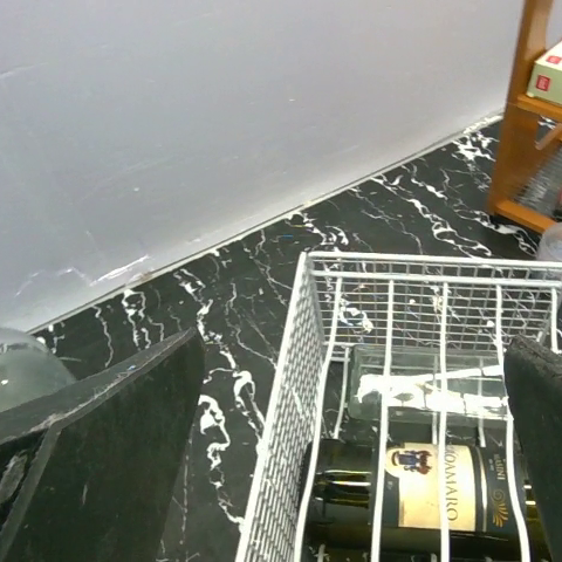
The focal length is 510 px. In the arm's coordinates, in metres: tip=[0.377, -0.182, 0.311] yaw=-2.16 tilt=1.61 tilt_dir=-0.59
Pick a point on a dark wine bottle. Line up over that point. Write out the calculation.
Dark wine bottle: pixel (482, 518)
Spot straight below the gripper: (366, 541)
Offset right in the image ≈ 0.073 m
Offset up in the image ≈ 0.018 m
Image right, in the arm's axes = (cos(yaw), sin(yaw)) = (cos(-2.16), sin(-2.16)) = (-0.556, -0.831)
Image up, in the arm's axes = (-sin(yaw), cos(yaw)) = (0.831, -0.556)
Move = offset right · image right + offset up · image up = 0.073 · (-0.556, -0.831) + 0.018 · (0.831, -0.556) = (-0.026, -0.071) m
Goal = tip + move = (0.377, -0.182) + (-0.026, -0.071) = (0.351, -0.253) m
Distance to move = √((-0.026)² + (-0.071)²) = 0.076 m
Lined up to begin with (within 0.02 m)? 0.076 ≥ 0.02, so no
